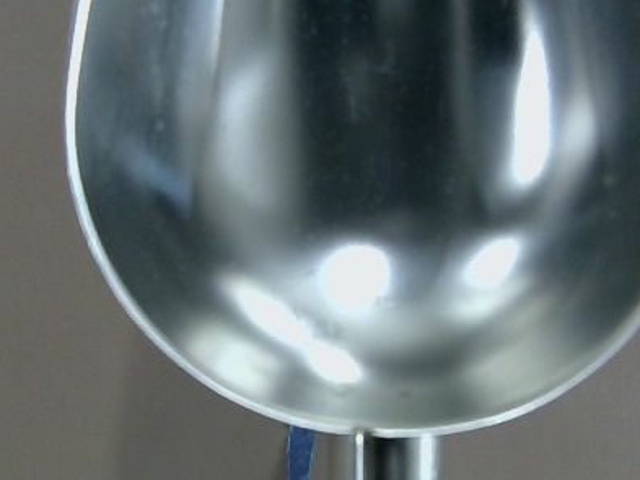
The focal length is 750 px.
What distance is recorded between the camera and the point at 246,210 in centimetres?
15.3

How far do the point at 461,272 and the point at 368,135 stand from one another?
3.3cm

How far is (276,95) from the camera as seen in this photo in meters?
0.155

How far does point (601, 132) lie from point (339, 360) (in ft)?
0.234

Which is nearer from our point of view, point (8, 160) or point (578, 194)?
point (578, 194)

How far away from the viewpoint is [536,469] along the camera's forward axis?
0.270 m

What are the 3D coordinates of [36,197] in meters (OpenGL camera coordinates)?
(-0.108, 0.016, -0.287)

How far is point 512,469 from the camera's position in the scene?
270 mm

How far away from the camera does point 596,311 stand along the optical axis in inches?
5.72

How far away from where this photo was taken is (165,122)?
154mm

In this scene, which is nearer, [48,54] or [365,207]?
[365,207]

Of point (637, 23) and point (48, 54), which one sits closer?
point (637, 23)

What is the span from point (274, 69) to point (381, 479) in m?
0.084

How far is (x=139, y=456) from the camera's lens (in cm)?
27.9

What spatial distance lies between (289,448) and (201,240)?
14.6 centimetres

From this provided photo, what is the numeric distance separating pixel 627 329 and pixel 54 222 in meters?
0.216

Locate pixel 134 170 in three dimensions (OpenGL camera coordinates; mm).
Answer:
(-37, 14, -150)

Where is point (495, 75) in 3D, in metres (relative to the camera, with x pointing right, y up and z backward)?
(0.036, 0.034, -0.155)

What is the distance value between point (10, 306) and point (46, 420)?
45 mm

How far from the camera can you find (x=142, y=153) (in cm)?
15.1

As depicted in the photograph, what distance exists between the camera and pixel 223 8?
157 millimetres
